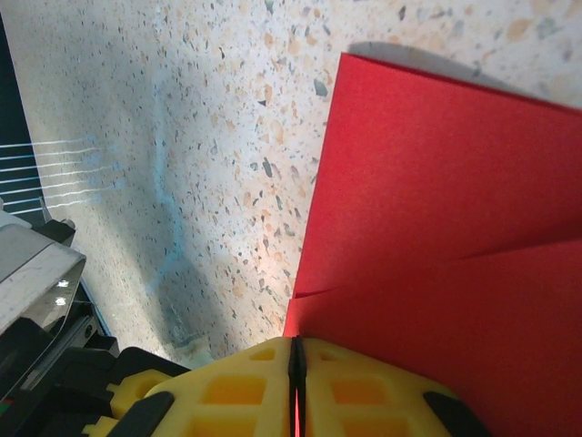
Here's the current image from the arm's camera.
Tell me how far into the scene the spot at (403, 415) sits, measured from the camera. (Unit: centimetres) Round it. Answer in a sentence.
The spot at (403, 415) is at a depth of 6cm.
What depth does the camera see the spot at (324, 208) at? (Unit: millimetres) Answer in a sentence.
Looking through the camera, the spot at (324, 208) is about 76mm away.
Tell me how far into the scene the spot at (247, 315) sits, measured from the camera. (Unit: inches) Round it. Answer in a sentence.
From the viewpoint of this photo, the spot at (247, 315) is 5in away.
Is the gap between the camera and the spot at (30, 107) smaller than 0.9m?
Yep
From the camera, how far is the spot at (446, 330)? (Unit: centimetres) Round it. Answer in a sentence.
The estimated depth of the spot at (446, 330) from the camera is 6cm.
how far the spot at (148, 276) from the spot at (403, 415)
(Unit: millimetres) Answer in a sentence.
The vector from the spot at (148, 276) to the spot at (403, 415) has a length of 175mm.
